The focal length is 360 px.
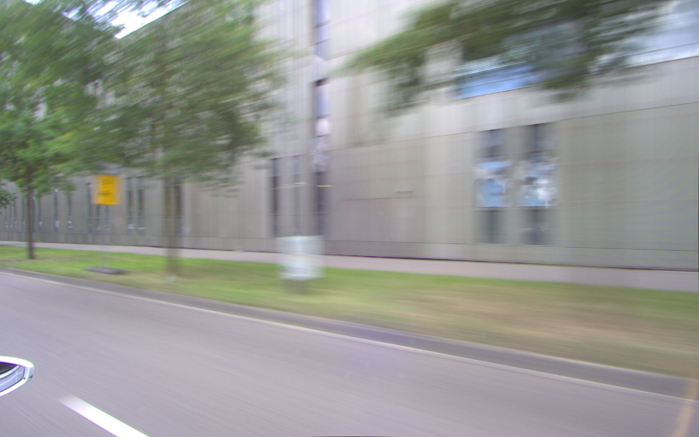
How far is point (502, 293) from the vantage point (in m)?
7.37

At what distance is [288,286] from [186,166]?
4057mm

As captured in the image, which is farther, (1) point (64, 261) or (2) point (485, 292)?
(1) point (64, 261)

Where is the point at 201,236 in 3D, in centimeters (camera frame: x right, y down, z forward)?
(-834, 63, 2009)

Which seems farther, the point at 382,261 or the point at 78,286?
the point at 382,261

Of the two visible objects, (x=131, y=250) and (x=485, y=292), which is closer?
(x=485, y=292)

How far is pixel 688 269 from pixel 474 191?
5.84 meters

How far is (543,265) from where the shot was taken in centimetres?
1099

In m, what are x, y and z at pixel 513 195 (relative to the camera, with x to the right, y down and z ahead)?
(5.28, -0.91, 11.55)

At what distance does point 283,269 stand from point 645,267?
10.3 m

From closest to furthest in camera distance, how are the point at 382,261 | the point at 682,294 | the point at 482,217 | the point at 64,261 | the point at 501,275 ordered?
1. the point at 682,294
2. the point at 501,275
3. the point at 482,217
4. the point at 382,261
5. the point at 64,261

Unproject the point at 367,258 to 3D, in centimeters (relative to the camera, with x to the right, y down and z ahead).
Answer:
(67, 125, 1411)

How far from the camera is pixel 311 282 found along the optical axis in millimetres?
8980

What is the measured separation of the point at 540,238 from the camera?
11177mm

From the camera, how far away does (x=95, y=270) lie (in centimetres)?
1078

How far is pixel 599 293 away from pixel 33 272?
15.1 metres

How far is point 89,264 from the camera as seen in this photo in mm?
13375

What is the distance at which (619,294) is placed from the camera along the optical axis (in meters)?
6.98

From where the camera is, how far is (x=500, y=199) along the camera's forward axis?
39.3ft

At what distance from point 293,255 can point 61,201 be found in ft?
106

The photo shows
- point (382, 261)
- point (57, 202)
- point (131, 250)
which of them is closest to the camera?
point (382, 261)

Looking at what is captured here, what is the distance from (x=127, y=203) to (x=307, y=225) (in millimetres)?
15466

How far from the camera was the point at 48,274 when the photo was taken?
10.9 meters
